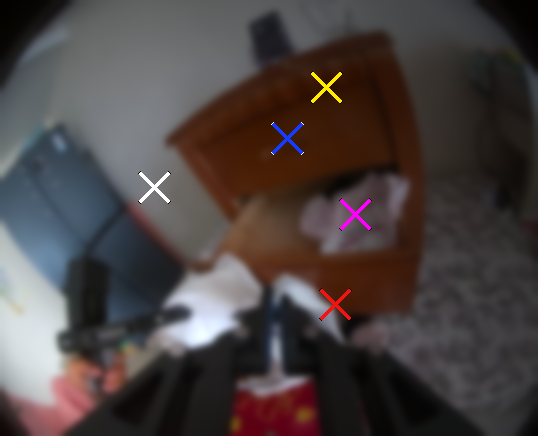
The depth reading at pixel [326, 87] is 24 centimeters.
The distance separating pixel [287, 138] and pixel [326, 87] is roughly 12 centimeters.
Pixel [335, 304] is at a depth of 30 centimeters.
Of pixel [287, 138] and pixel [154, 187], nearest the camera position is pixel [287, 138].
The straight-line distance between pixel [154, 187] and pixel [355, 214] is 128 centimeters.
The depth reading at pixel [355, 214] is 34 centimeters.
